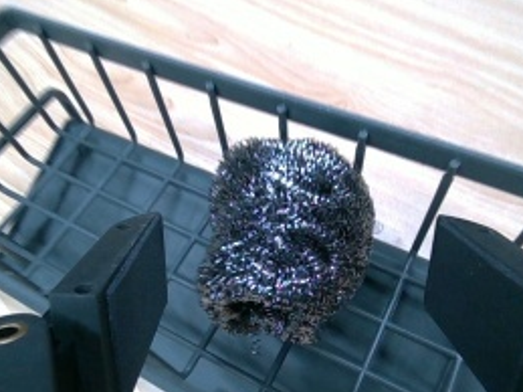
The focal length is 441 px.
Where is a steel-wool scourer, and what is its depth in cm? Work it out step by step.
Pixel: (290, 249)
Edge pixels: (272, 334), (304, 140)
Apparent size = sqrt((304 - 272)**2 + (334 - 140)**2) = 197 px
True size ~ 5.7 cm
Distance = focal length * true size / apparent size = 441 * 5.7 / 197 = 12.8 cm
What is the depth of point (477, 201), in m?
0.230
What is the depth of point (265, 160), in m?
0.127
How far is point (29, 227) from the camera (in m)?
0.214
